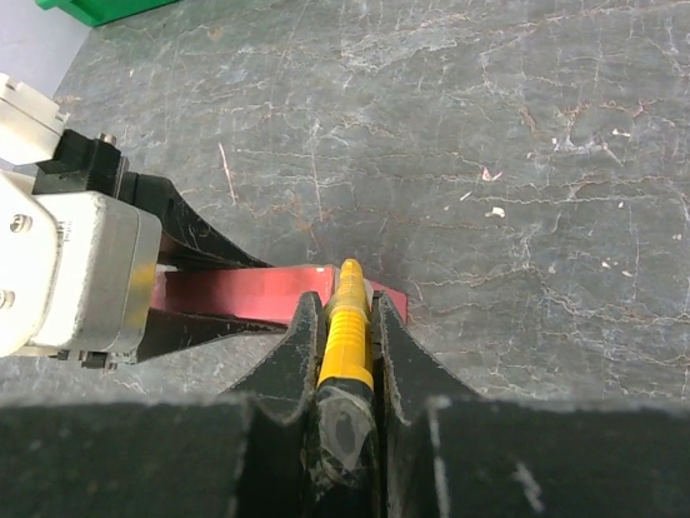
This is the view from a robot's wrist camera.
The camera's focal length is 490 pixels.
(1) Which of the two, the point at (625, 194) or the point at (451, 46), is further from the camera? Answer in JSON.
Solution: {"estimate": "point at (451, 46)"}
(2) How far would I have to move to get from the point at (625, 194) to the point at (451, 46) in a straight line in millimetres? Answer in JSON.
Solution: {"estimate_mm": 157}
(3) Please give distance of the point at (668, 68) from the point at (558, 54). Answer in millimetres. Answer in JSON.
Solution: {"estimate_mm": 60}
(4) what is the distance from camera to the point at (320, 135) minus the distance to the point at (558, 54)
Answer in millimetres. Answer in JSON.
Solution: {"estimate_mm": 79}
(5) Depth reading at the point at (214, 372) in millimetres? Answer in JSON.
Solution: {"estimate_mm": 353}
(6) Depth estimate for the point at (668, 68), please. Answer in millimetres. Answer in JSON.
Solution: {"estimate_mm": 254}
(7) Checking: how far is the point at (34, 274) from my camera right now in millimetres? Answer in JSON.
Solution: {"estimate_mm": 125}
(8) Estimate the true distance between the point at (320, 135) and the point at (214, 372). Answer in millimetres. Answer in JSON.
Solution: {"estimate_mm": 190}
